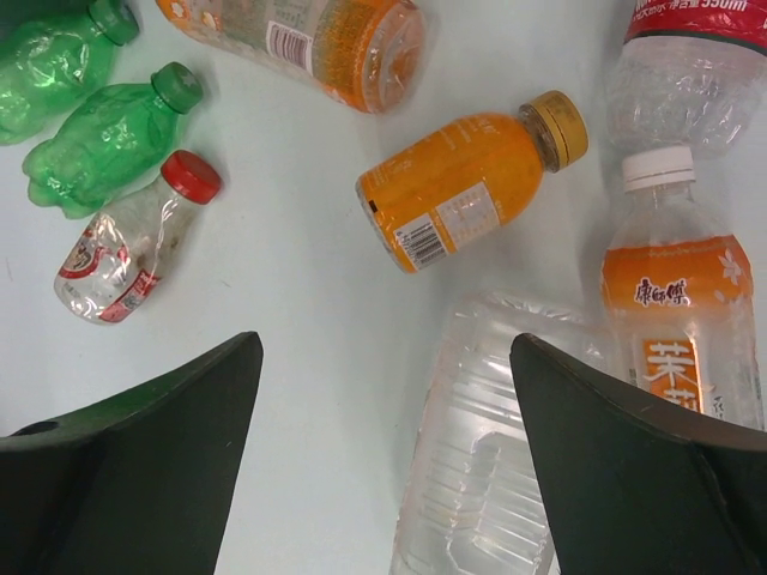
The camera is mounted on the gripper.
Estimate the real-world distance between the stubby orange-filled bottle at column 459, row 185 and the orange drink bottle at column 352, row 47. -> about 9.3 centimetres
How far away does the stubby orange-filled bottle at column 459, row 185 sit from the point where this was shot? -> about 22.9 centimetres
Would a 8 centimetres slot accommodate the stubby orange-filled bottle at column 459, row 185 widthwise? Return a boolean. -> true
